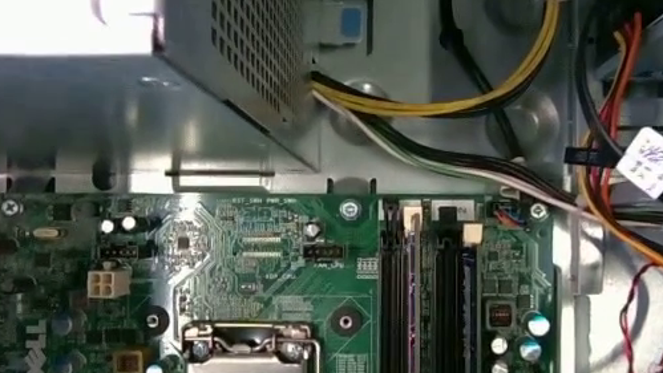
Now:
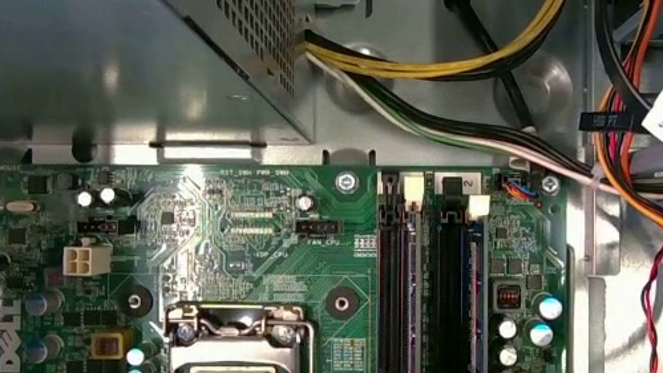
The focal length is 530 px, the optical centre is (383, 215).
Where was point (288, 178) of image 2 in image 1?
[296, 206]
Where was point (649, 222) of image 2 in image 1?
[629, 245]
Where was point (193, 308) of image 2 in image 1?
[207, 327]
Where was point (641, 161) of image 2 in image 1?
[619, 193]
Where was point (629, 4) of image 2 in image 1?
[609, 46]
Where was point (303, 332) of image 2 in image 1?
[310, 349]
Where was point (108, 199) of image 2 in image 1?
[129, 227]
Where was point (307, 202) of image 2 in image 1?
[314, 229]
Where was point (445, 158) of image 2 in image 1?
[441, 186]
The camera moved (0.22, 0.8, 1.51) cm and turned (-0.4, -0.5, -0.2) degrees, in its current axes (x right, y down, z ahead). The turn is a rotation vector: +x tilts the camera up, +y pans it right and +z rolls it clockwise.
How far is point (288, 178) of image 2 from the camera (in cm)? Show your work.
In image 1: (296, 206)
Lens distortion: small
With the camera's turn undone = (296, 206) rotated by (0.4, 0.5, 0.2) degrees = (301, 202)
Parallax in y = 202 - 178 = 24 px
Pixels from centre = 202 - 215 = -13 px
Depth = (focal length * move down - pixels from centre * move ahead) / parallax = (530 * 0.8 - (-13) * 1.51) / 24 = (424 - (-19.63)) / 24 = 443.63 / 24 = 18.5 cm
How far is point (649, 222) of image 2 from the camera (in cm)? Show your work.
In image 1: (629, 245)
Lens distortion: small
With the camera's turn undone = (629, 245) rotated by (0.4, 0.5, 0.2) degrees = (634, 242)
Parallax in y = 242 - 222 = 20 px
Pixels from centre = 242 - 215 = 27 px
Depth = (focal length * move down - pixels from centre * move ahead) / parallax = (530 * 0.8 - 27 * 1.51) / 20 = (424 - 40.77) / 20 = 383.23 / 20 = 19.2 cm
